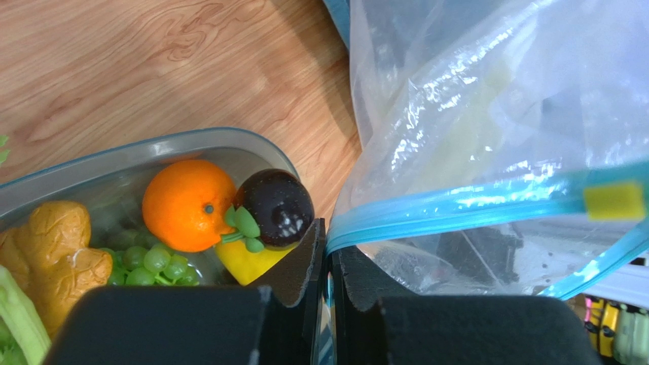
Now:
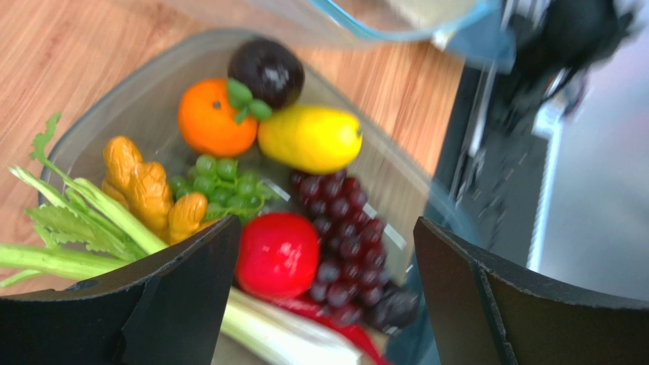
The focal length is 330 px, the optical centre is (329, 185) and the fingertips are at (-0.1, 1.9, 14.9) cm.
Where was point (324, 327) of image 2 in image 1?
out of view
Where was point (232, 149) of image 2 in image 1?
[193, 249]
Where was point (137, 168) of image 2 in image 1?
[78, 254]
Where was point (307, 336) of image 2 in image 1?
out of view
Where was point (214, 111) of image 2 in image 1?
[202, 214]
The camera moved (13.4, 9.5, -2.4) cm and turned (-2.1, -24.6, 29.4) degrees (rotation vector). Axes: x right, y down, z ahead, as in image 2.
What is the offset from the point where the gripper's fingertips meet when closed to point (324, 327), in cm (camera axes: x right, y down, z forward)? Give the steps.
In image 1: out of view, so can't triangulate
Depth by eye ≈ 30.9 cm
Right of the camera = (x - centre x) × depth / focal length = (324 - 329) × 30.9 / 330 = -0.5 cm
Down from the camera = (y - centre y) × depth / focal length = (327 - 185) × 30.9 / 330 = 13.3 cm
From the fingertips = (right, down, depth) - fingertips = (-0.5, 13.3, 30.9) - (-0.1, 1.9, 14.9) = (-0.4, 11.4, 16.0) cm
Between the fingers? no
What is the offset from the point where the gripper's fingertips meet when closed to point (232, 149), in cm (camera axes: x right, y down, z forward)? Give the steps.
In image 1: (193, 249)
Lens distortion: small
Corrected for the turn = (193, 249) rotated by (2.1, 24.6, -29.4) degrees = (378, 254)
Parallax in x = 378 - 232 = 146 px
Pixels from centre = 378 - 329 = 49 px
Depth = (focal length × move right - pixels from centre × move ahead) / parallax = (330 × 13.4 - 49 × (-2.4)) / 146 = (4422 - (-117.6)) / 146 = 4539.6 / 146 = 31.1 cm
Right of the camera = (x - centre x) × depth / focal length = (232 - 329) × 31.1 / 330 = -9.1 cm
Down from the camera = (y - centre y) × depth / focal length = (149 - 185) × 31.1 / 330 = -3.4 cm
From the fingertips = (right, down, depth) - fingertips = (-9.1, -3.4, 31.1) - (-0.1, 1.9, 14.9) = (-9.0, -5.3, 16.2) cm
Between the fingers? no
